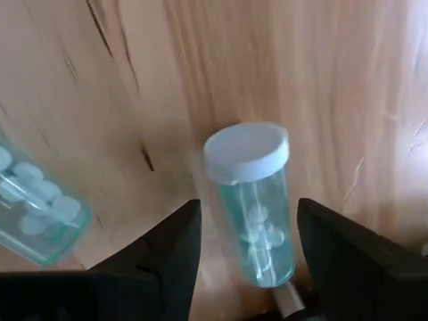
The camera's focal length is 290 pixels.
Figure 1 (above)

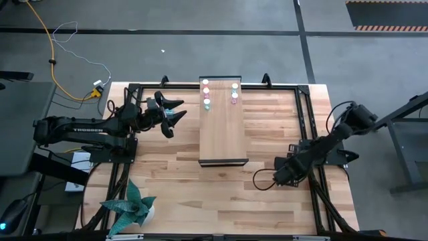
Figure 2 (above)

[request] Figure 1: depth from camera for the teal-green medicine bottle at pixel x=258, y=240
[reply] 10.5 cm
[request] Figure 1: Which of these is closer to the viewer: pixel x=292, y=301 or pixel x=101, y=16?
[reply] Pixel x=101, y=16
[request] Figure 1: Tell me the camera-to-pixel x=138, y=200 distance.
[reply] 10.8 cm
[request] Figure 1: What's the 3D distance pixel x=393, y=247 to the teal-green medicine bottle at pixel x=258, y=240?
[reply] 4.9 cm
